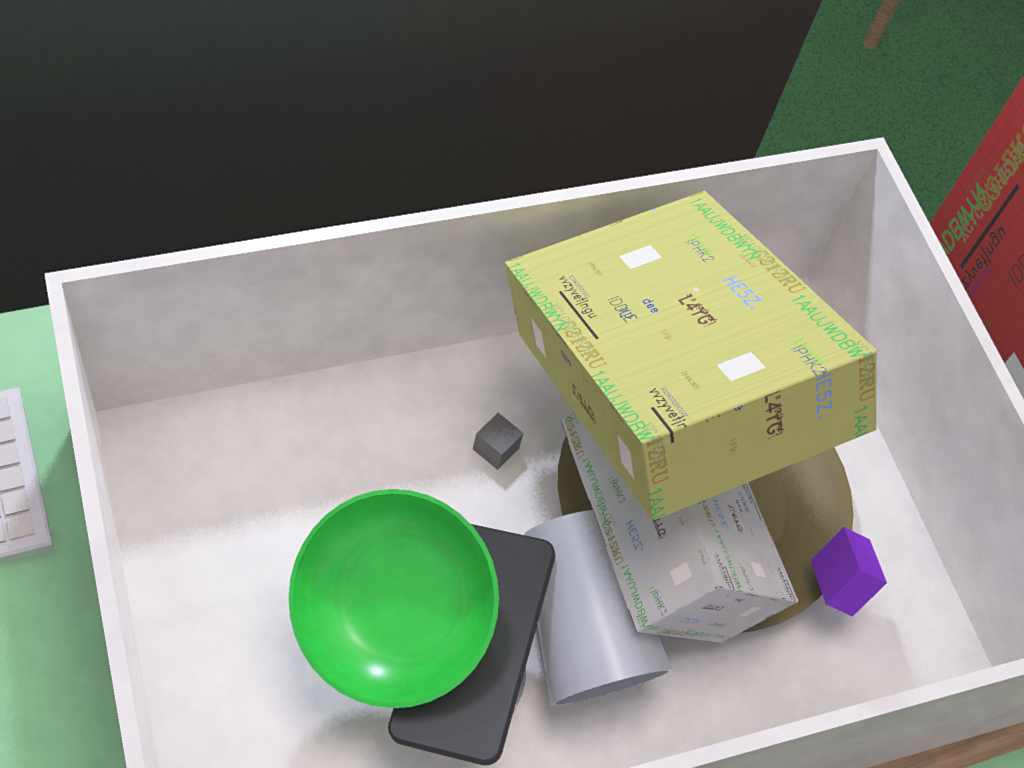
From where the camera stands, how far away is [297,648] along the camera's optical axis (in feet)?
3.102

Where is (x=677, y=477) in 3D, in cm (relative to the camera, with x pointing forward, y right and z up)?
(80.7, 9.6, -5.4)

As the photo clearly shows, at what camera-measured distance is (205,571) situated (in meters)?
0.965

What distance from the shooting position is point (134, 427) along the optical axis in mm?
1014

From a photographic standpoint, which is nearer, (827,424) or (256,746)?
(827,424)

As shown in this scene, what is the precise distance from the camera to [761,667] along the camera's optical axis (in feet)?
3.220

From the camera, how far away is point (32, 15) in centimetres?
102.0

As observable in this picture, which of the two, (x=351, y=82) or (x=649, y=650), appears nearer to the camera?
(x=649, y=650)

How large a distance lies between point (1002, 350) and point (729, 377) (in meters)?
0.638

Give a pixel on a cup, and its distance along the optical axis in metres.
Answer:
[589,618], 0.894 metres

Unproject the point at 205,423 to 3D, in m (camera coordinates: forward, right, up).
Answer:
(1.023, -0.226, -0.029)

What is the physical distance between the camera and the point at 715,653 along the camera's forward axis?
0.982 metres

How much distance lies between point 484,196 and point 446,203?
4.0cm

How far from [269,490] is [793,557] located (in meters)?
0.386

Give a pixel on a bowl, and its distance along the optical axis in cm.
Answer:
(393,598), 88.7 cm

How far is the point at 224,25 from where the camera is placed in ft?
3.567

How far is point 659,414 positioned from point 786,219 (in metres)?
0.333

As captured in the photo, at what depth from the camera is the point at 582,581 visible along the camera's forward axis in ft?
2.966

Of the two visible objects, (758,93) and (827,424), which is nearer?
(827,424)
